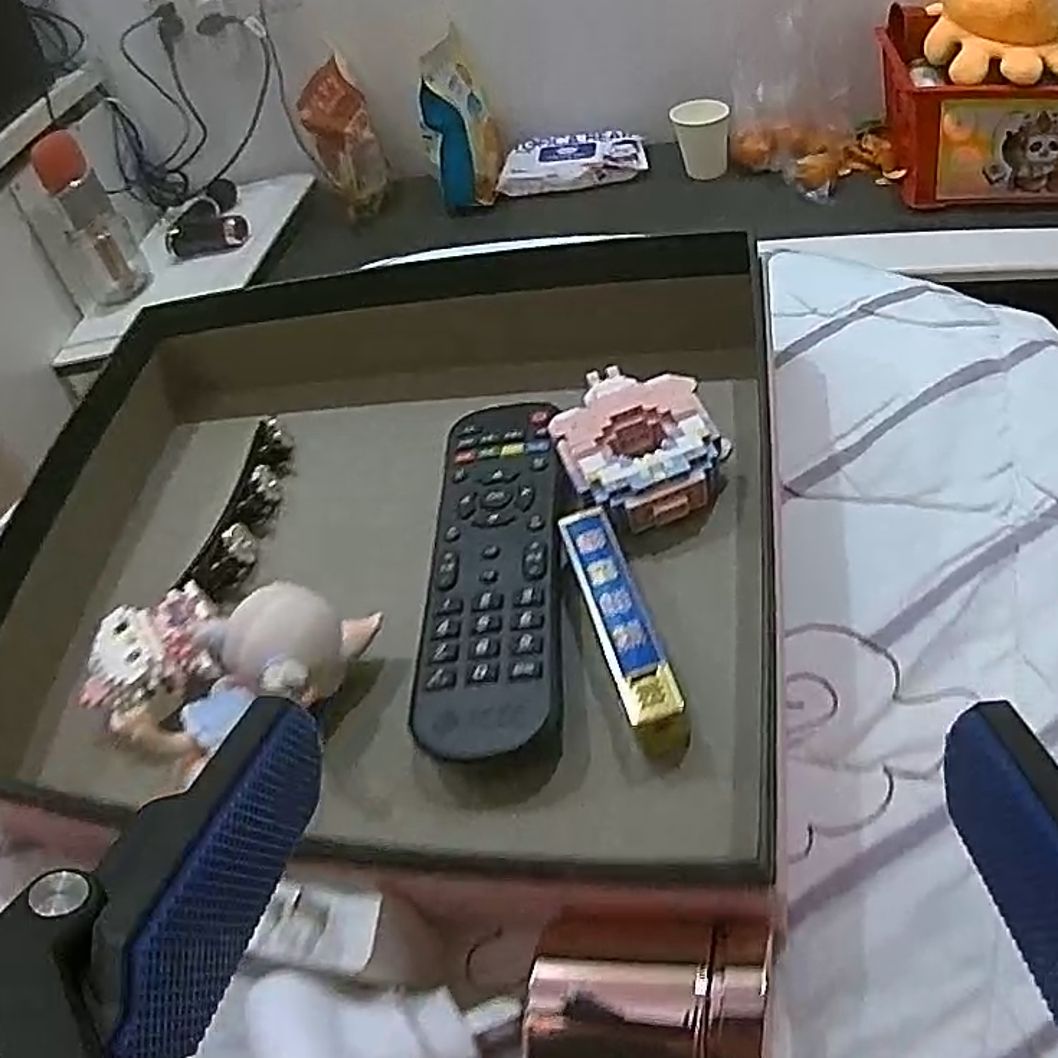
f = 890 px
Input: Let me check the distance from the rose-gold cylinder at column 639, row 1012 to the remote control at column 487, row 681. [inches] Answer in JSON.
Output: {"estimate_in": 4.3}
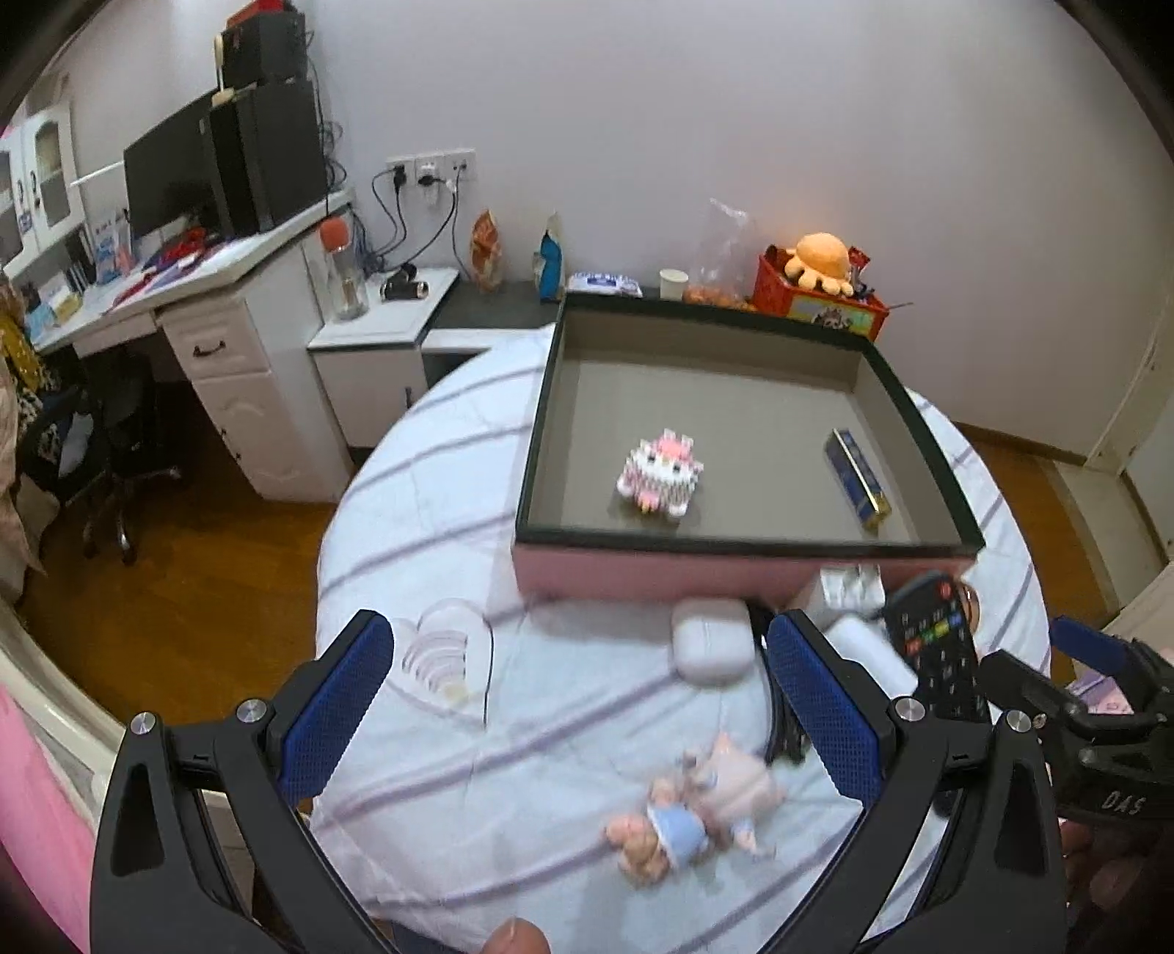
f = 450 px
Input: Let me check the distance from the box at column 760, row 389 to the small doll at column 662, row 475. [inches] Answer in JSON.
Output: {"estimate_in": 6.6}
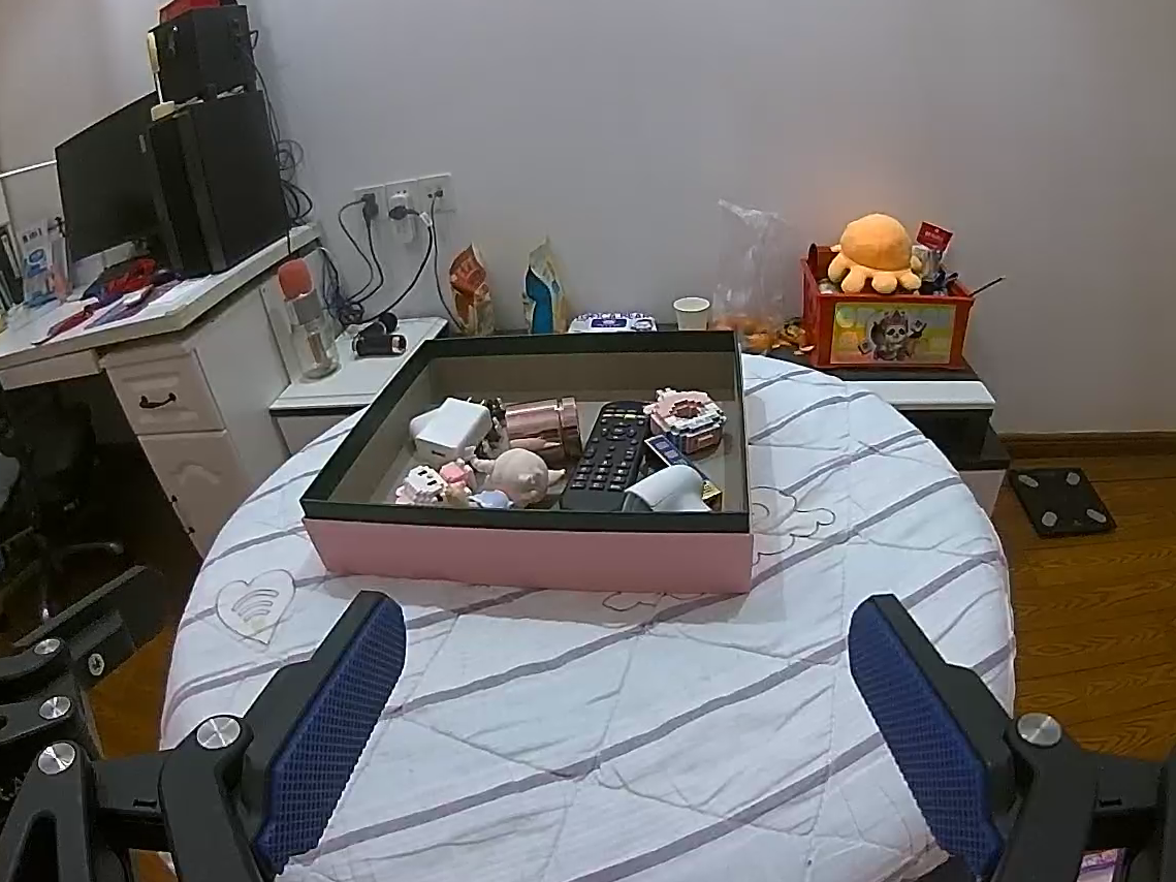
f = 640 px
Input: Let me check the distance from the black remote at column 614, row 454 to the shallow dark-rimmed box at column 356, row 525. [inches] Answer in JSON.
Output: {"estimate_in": 7.3}
